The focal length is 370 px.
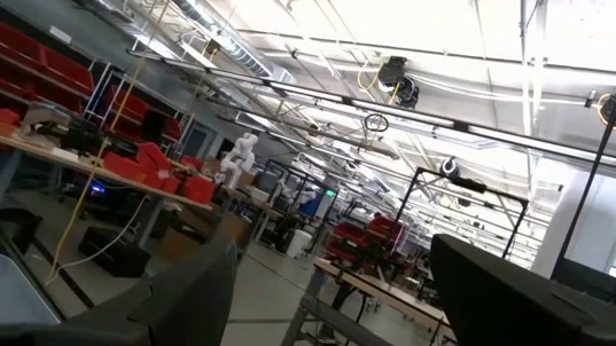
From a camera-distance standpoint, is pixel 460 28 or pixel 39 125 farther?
pixel 460 28

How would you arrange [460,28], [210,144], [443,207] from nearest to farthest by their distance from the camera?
1. [460,28]
2. [443,207]
3. [210,144]

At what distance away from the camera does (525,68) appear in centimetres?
272.1

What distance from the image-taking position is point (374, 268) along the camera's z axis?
296.8 cm

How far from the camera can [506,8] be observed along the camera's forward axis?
250.0cm

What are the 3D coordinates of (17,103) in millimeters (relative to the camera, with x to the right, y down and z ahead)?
(-2578, -616, 3202)

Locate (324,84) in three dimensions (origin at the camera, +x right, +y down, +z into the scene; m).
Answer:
(0.203, -1.145, 4.837)

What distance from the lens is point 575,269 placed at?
2060mm

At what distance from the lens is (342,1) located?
308.4 cm

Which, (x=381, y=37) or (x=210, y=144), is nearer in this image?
(x=381, y=37)

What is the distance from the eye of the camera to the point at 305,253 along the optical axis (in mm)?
5090

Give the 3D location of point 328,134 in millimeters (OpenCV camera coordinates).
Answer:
(253, -476, 4659)

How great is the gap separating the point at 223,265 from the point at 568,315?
0.07 metres

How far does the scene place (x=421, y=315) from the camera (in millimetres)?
2140

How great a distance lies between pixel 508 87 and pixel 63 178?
3.97 metres

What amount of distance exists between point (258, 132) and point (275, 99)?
1.600 ft

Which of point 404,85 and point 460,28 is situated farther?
point 404,85

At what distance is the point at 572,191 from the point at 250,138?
2770mm

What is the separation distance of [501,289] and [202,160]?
3540 mm

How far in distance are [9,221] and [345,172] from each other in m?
4.22

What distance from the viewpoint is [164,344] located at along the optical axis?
0.194ft

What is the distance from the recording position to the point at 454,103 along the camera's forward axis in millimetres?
3911

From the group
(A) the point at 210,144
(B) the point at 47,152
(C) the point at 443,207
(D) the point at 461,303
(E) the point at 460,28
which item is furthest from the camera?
(A) the point at 210,144
